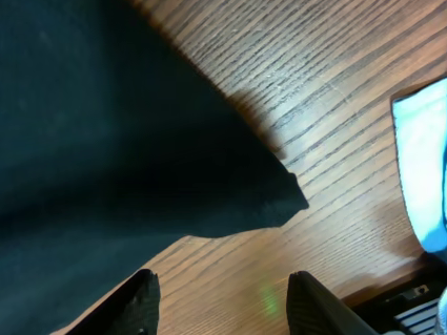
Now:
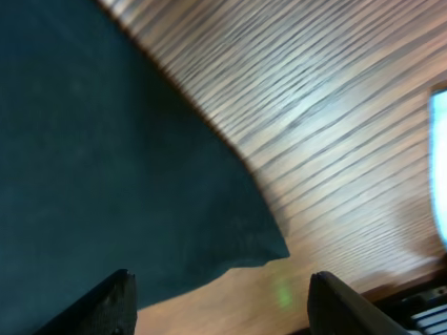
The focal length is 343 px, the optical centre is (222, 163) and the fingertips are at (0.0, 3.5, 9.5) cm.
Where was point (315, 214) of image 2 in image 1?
[292, 222]
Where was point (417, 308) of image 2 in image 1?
[399, 308]
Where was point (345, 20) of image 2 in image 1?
[305, 36]
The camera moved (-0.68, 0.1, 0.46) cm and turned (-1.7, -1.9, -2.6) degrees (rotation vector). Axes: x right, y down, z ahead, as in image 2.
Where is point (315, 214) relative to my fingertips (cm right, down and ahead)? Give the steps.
Match in image 1: (292, 222)
Lens distortion: small
Without the rotation = (292, 222) rotated by (1.7, 1.9, 2.6) degrees = (301, 215)
Parallax in x = 301 - 315 = -14 px
Pixels from centre = 301 - 222 = 79 px
Depth = (focal length × move right - pixels from centre × move ahead) / parallax = (343 × (-0.68) - 79 × 0.46) / (-14) = (-233.24 - 36.34) / (-14) = -269.58 / (-14) = 19.3 cm
Right of the camera = (x - centre x) × depth / focal length = (315 - 222) × 19.3 / 343 = 5.2 cm
Down from the camera = (y - centre y) × depth / focal length = (214 - 163) × 19.3 / 343 = 2.9 cm
Offset = (right, down, depth) - fingertips = (5.2, 2.9, 19.3) - (0.0, 3.5, 9.5) = (5.2, -0.6, 9.8) cm
Between the fingers? no
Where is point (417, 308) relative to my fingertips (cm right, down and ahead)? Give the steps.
Match in image 1: (399, 308)
Lens distortion: small
Without the rotation = (399, 308) rotated by (1.7, 1.9, 2.6) degrees = (405, 307)
Parallax in x = 405 - 417 = -12 px
Pixels from centre = 405 - 222 = 183 px
Depth = (focal length × move right - pixels from centre × move ahead) / parallax = (343 × (-0.68) - 183 × 0.46) / (-12) = (-233.24 - 84.18) / (-12) = -317.42 / (-12) = 26.5 cm
Right of the camera ≈ 15.3 cm
Down from the camera ≈ 11.3 cm
Offset = (right, down, depth) - fingertips = (15.3, 11.3, 26.5) - (0.0, 3.5, 9.5) = (15.3, 7.8, 17.0) cm
Between the fingers? no
